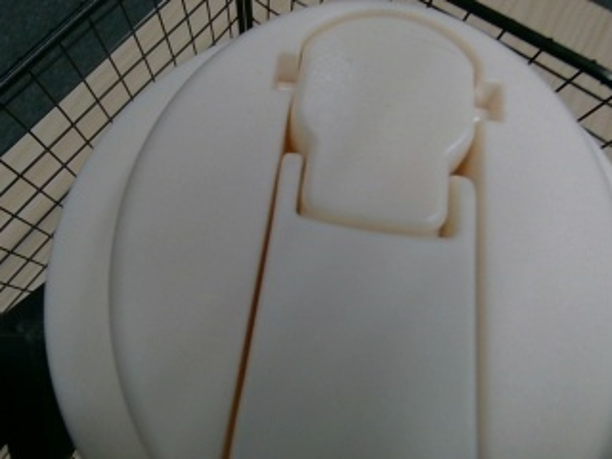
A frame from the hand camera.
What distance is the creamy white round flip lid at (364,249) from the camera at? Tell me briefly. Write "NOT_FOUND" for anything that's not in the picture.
0.06m from the camera.

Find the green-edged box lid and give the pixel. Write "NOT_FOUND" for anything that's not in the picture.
NOT_FOUND

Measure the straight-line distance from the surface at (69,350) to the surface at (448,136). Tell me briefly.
Roughly 0.07m.

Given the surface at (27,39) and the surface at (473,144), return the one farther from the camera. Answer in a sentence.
The surface at (27,39) is more distant.

